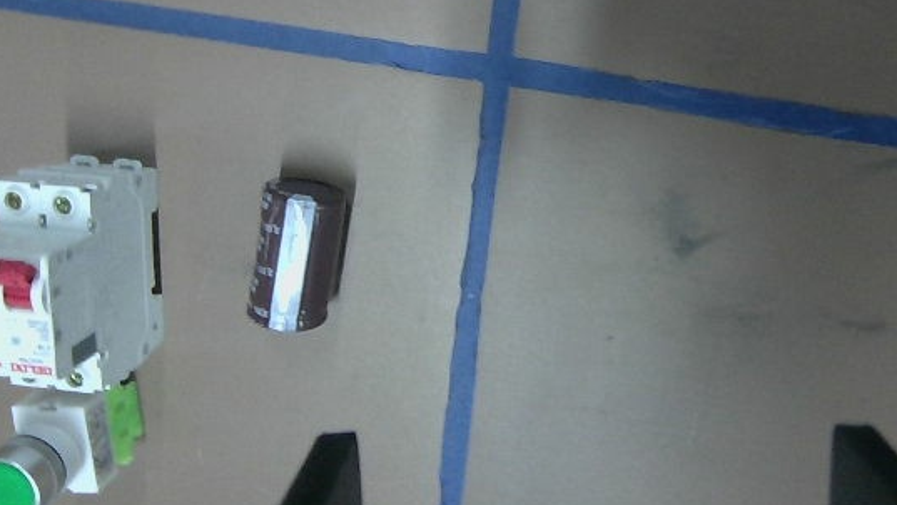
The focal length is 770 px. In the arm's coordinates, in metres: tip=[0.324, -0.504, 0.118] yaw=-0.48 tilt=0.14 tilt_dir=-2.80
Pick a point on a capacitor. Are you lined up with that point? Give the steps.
Capacitor: at (303, 209)
Where the gripper would land: (595, 246)
Offset right in the picture ~ -0.101 m
Offset up in the picture ~ 0.021 m
Picture right, in the arm's axes = (cos(yaw), sin(yaw)) = (cos(-0.48), sin(-0.48)) = (0.887, -0.462)
Picture up, in the arm's axes = (-sin(yaw), cos(yaw)) = (0.462, 0.887)
Move = offset right * picture right + offset up * picture up = -0.101 * (0.887, -0.462) + 0.021 * (0.462, 0.887) = (-0.080, 0.065) m
New position = tip + move = (0.324, -0.504) + (-0.080, 0.065) = (0.244, -0.439) m
Length of the move = sqrt((-0.080)**2 + 0.065**2) = 0.103 m
Lined up (within 0.02 m)? 0.103 >= 0.02, so no
